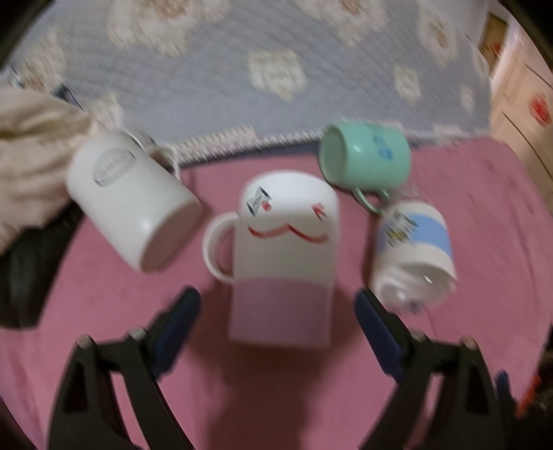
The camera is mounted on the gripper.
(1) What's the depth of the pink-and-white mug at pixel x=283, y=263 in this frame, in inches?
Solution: Roughly 4.4 in.
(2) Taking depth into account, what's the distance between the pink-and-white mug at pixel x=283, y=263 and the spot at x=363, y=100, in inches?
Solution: Roughly 14.2 in.
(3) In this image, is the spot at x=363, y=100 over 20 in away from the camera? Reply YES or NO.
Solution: NO.
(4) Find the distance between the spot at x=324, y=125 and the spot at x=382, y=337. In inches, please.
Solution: Roughly 12.5 in.
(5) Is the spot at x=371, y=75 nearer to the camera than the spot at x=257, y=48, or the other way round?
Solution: The spot at x=257, y=48.
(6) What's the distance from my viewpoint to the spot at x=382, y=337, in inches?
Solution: Roughly 2.8 in.
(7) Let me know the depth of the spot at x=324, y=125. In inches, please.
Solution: Roughly 12.0 in.
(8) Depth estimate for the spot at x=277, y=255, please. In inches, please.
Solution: Roughly 4.5 in.
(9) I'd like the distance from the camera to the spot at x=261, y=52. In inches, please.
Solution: Roughly 9.3 in.
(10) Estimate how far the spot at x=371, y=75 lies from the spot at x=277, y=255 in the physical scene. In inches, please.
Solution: Roughly 15.4 in.
